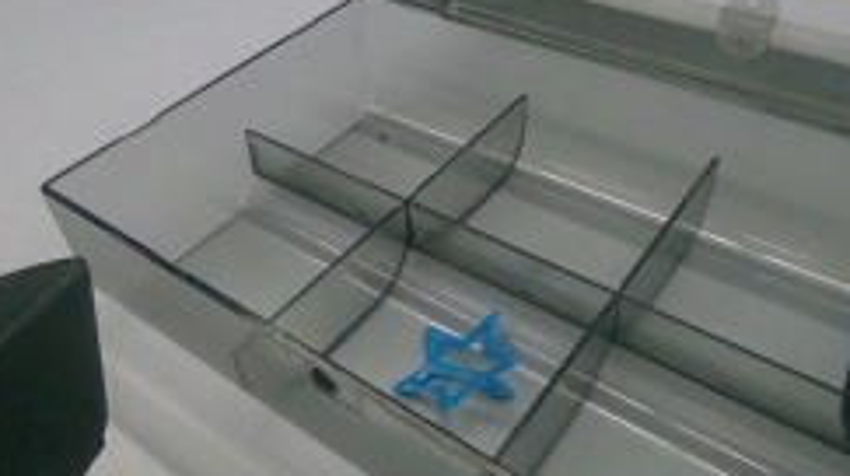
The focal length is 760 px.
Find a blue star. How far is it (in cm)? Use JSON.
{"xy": [442, 379], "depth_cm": 18.4}
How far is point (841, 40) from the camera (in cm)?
28.4
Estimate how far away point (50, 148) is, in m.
0.273
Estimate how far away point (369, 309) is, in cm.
20.1
